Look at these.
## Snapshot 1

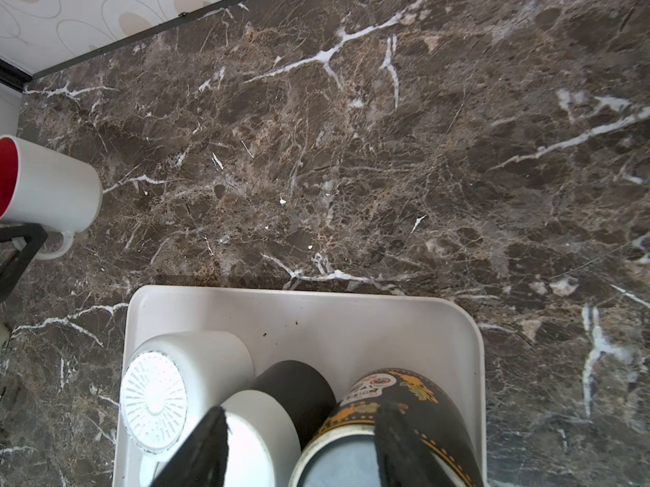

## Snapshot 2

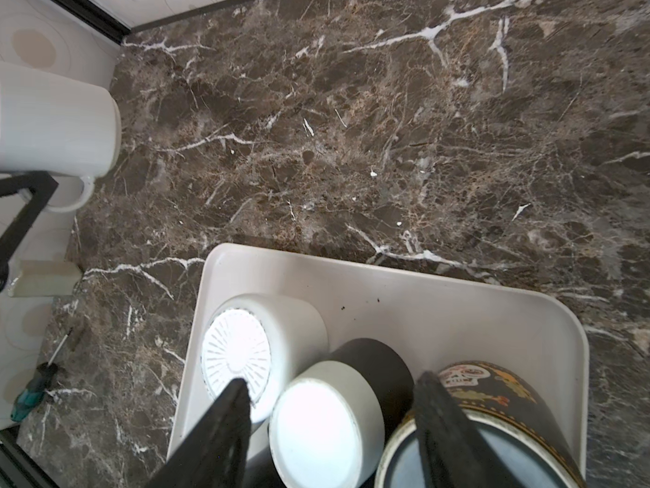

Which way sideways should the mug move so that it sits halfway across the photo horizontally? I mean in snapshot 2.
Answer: right
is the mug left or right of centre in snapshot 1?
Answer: left
